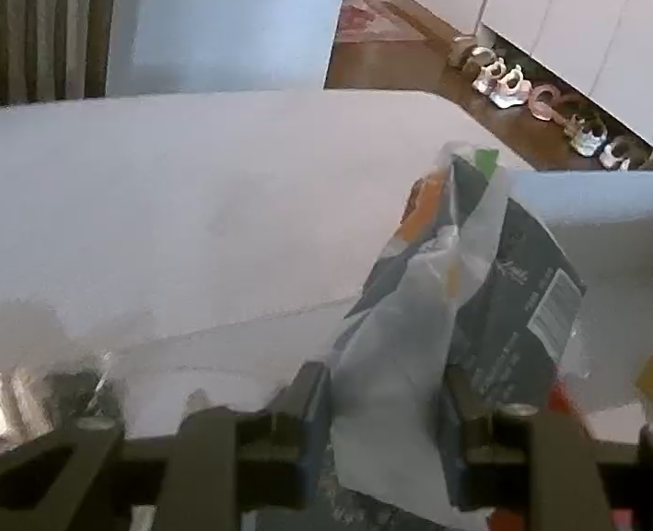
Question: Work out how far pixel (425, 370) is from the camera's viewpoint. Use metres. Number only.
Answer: 0.14

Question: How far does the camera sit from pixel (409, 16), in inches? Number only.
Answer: 118

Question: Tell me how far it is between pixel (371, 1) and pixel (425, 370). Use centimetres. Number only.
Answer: 319

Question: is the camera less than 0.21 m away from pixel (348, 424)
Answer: Yes

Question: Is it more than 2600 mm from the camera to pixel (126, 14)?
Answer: No

